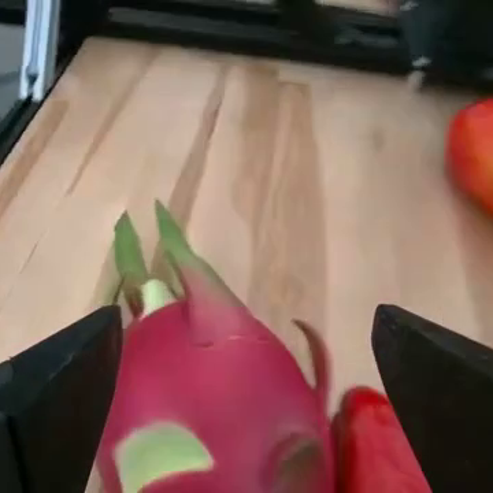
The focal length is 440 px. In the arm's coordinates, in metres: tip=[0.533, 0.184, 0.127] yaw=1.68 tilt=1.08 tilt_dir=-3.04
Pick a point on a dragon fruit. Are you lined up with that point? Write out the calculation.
Dragon fruit: at (217, 397)
Where the gripper would land, going straight down: (236, 403)
Offset right in the image: about -0.007 m
Offset up in the image: about 0.002 m
Image right, in the arm's axes = (cos(yaw), sin(yaw)) = (cos(1.68), sin(1.68)) = (-0.109, 0.994)
Image up, in the arm's axes = (-sin(yaw), cos(yaw)) = (-0.994, -0.109)
Move = offset right * image right + offset up * image up = -0.007 * (-0.109, 0.994) + 0.002 * (-0.994, -0.109) = (-0.001, -0.007) m
Target = tip + move = (0.533, 0.184) + (-0.001, -0.007) = (0.532, 0.177) m
Distance to move = sqrt((-0.001)^2 + (-0.007)^2) = 0.007 m
Lined up (within 0.02 m)? 0.007 < 0.02, so yes
